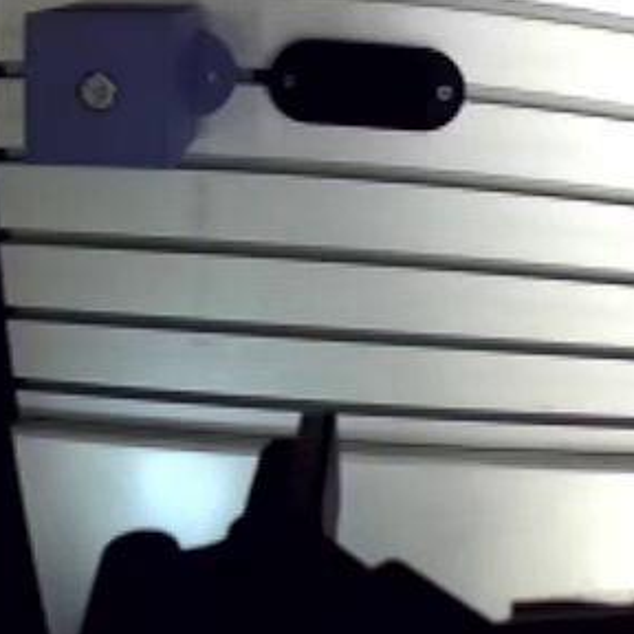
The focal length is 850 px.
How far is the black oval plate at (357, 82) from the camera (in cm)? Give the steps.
Physical span ~ 4.6 cm
Edge pixels: (357, 127), (364, 41)
Apparent span = sqrt((364 - 357)**2 + (127 - 41)**2) = 86 px
Depth = focal length * physical span / apparent span = 850 * 4.6 / 86 = 45.5 cm
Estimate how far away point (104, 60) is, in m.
0.36
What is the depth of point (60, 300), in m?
0.49
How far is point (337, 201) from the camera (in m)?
0.47
